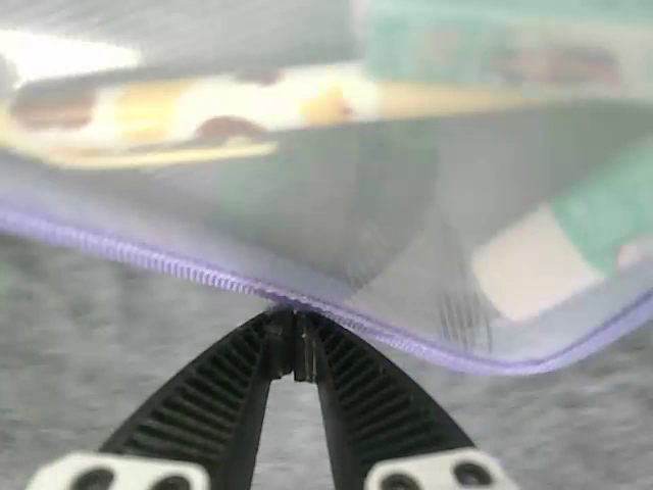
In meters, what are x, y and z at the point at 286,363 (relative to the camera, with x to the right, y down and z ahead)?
(-0.013, 0.030, 0.118)

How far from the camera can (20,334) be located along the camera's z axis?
13.1 centimetres

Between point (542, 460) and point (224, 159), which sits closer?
point (224, 159)

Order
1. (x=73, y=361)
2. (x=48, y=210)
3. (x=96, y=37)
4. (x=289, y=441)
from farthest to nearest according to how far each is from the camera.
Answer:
(x=289, y=441) → (x=73, y=361) → (x=48, y=210) → (x=96, y=37)

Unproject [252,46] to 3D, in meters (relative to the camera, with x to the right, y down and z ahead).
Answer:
(-0.016, -0.038, 0.089)

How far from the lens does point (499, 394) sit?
0.498 ft

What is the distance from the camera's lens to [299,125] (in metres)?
0.098

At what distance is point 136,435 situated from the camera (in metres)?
0.081

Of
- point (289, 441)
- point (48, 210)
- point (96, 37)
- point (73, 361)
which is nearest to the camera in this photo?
point (96, 37)

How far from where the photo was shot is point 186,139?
99 mm

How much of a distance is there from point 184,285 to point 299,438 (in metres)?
0.077

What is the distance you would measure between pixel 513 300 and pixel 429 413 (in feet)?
0.170

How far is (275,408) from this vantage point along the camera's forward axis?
0.156 meters

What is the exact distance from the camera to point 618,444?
169 millimetres

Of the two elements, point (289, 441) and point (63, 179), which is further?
point (289, 441)

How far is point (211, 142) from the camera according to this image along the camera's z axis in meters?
0.100

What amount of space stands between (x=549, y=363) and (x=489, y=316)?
29mm

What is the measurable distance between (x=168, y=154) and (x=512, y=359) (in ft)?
0.357

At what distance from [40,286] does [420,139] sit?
0.104 meters

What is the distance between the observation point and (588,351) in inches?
5.53

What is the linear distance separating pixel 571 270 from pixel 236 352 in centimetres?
9.0

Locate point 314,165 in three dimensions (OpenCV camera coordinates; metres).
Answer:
(-0.005, -0.018, 0.104)

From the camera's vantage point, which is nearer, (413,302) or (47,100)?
(47,100)
